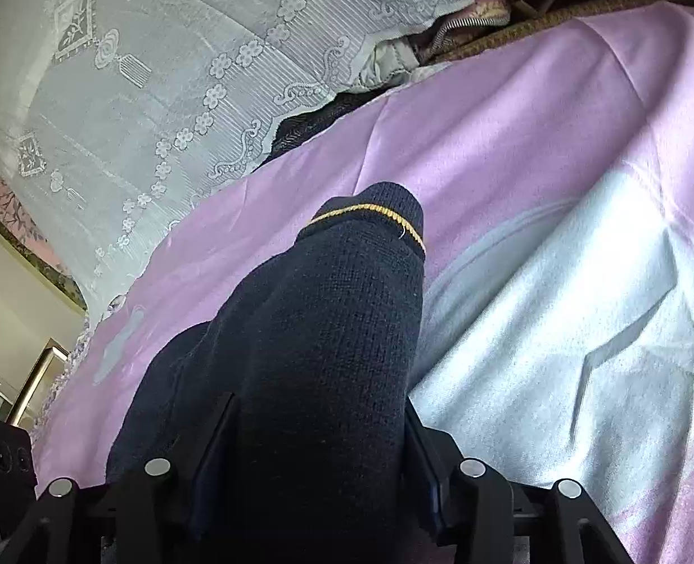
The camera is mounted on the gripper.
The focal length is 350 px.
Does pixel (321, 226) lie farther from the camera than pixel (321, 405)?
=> yes
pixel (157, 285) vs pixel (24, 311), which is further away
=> pixel (24, 311)
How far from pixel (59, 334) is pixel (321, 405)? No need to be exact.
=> 188 cm
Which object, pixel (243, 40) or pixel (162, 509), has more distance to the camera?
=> pixel (243, 40)
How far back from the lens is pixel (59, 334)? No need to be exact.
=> 128 cm
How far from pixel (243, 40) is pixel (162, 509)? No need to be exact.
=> 61 cm
